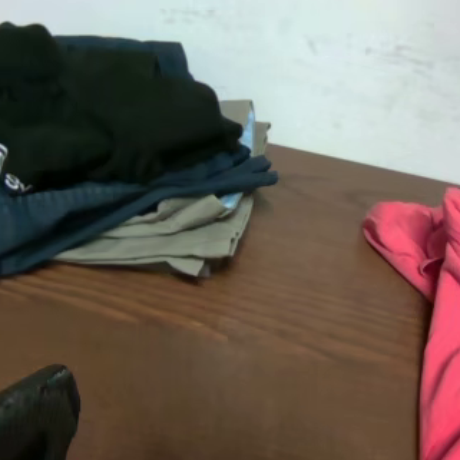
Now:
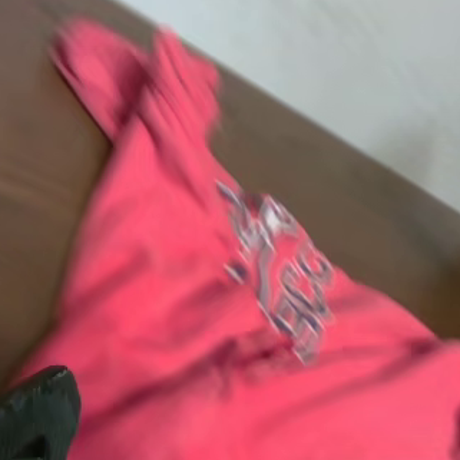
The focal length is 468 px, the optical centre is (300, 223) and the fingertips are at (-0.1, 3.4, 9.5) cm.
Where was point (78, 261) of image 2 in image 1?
[428, 417]
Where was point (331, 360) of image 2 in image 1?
out of view
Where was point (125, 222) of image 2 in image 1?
[458, 373]
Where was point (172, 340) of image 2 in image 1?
out of view
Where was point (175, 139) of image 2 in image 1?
out of view
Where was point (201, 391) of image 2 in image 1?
out of view
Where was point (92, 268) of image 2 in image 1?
[441, 423]
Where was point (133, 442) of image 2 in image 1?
out of view
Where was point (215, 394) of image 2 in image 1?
out of view
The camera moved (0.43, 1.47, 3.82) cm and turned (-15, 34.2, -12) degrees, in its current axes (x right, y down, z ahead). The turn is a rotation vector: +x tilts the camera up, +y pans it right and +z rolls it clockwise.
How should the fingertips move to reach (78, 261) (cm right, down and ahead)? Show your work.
In image 1: (428, 417)
Lens distortion: small, but the shift is too small to rely on once the turn is undone
Estimated depth: about 25.9 cm
Right of the camera = (x - centre x) * depth / focal length = (78 - 300) * 25.9 / 468 = -12.3 cm
Down from the camera = (y - centre y) * depth / focal length = (261 - 223) * 25.9 / 468 = 2.1 cm
From the fingertips = (right, down, depth) - fingertips = (-12.3, 2.1, 25.9) - (-0.1, 3.4, 9.5) = (-12.2, -1.3, 16.4) cm
Between the fingers? no
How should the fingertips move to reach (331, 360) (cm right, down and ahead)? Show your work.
In image 1: out of view, so can't triangulate
Estimated depth: about 35.4 cm
Right of the camera = (x - centre x) * depth / focal length = (331 - 300) * 35.4 / 468 = 2.3 cm
Down from the camera = (y - centre y) * depth / focal length = (360 - 223) * 35.4 / 468 = 10.4 cm
From the fingertips = (right, down, depth) - fingertips = (2.3, 10.4, 35.4) - (-0.1, 3.4, 9.5) = (2.4, 7.0, 25.9) cm
Between the fingers? no
